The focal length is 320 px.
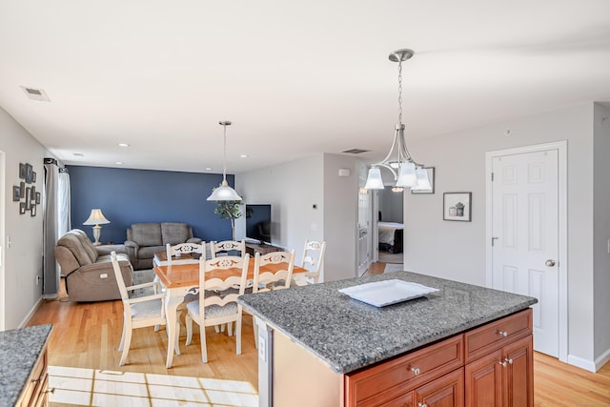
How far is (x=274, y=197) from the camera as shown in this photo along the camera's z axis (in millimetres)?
7000

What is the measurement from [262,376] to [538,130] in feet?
11.0

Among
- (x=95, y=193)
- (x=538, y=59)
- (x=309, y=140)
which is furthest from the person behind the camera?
(x=95, y=193)

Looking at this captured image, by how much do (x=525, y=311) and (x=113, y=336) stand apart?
388 centimetres

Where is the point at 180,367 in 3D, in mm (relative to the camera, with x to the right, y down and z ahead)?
(-1117, 1472, 2871)

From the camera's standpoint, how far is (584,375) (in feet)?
9.11

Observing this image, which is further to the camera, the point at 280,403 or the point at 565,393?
the point at 565,393

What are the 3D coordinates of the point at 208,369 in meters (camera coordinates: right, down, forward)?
(-0.86, 1.47, 2.84)

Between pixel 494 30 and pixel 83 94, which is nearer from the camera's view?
pixel 494 30

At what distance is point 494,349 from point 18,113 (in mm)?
4418

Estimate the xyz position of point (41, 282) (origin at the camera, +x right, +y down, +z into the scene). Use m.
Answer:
(-3.92, 1.18, 4.76)

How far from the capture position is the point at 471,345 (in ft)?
5.24

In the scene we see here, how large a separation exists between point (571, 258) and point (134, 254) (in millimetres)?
7324

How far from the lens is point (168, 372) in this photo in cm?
279

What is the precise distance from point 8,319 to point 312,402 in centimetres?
357

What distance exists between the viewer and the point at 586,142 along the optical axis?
2.84m

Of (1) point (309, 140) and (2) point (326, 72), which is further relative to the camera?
(1) point (309, 140)

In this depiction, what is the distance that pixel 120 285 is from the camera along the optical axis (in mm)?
2926

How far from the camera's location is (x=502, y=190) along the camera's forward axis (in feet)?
11.2

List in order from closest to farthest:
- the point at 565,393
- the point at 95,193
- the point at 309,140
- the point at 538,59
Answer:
the point at 538,59
the point at 565,393
the point at 309,140
the point at 95,193

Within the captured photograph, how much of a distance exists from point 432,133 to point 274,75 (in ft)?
8.42

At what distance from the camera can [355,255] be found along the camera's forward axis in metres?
5.74

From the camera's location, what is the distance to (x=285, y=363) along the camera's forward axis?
62.1 inches
